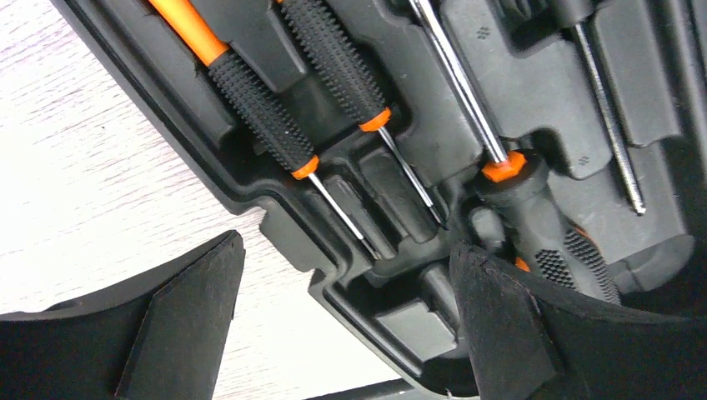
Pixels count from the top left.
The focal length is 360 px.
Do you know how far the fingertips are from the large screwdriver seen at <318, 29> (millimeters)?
about 89 mm
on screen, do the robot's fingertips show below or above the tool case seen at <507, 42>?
below
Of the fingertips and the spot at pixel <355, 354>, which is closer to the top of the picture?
the fingertips
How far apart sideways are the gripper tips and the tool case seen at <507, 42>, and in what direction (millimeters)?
37 mm to the right
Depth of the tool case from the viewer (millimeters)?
about 80 mm
